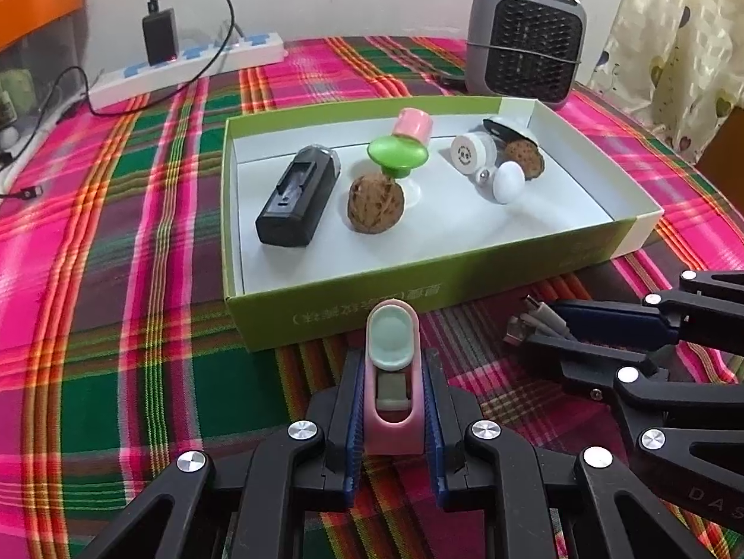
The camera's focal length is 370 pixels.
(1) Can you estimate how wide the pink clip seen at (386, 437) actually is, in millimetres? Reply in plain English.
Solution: I'd say 17 millimetres.
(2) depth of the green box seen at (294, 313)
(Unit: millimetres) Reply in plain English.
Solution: The camera is 127 millimetres from the green box seen at (294, 313).
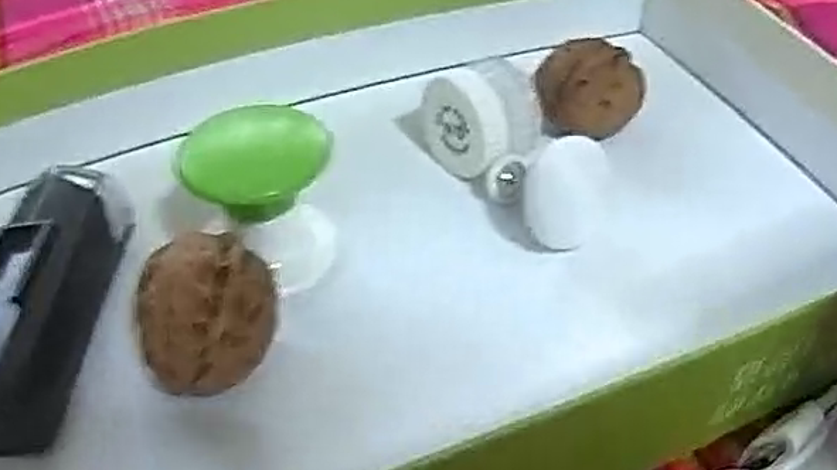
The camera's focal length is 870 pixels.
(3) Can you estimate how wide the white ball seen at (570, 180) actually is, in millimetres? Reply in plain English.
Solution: I'd say 20 millimetres.
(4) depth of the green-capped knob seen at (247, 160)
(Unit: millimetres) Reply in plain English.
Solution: The camera is 166 millimetres from the green-capped knob seen at (247, 160).
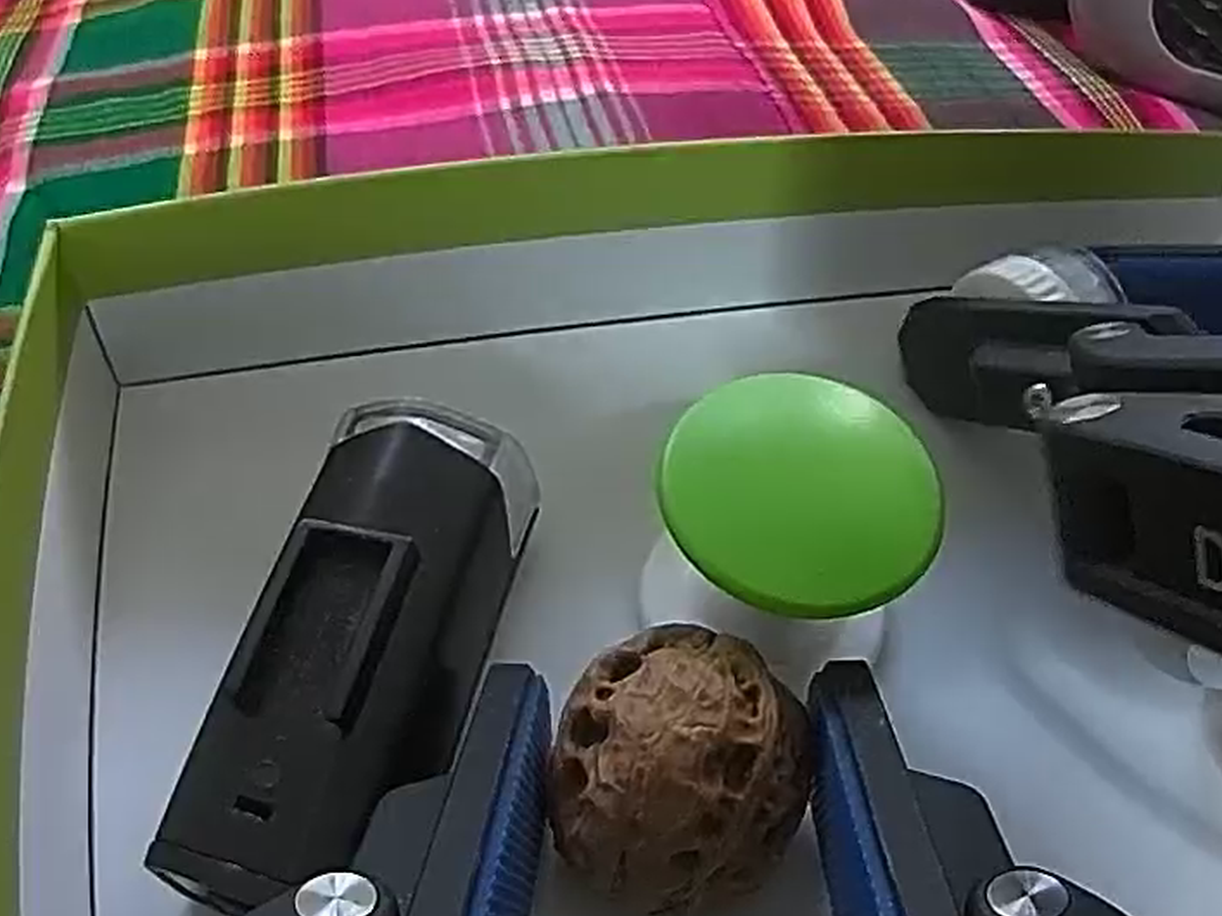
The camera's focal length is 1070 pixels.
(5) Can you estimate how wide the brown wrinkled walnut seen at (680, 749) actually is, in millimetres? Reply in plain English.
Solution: I'd say 28 millimetres.
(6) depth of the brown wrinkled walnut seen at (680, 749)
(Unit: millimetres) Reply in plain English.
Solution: The camera is 101 millimetres from the brown wrinkled walnut seen at (680, 749).
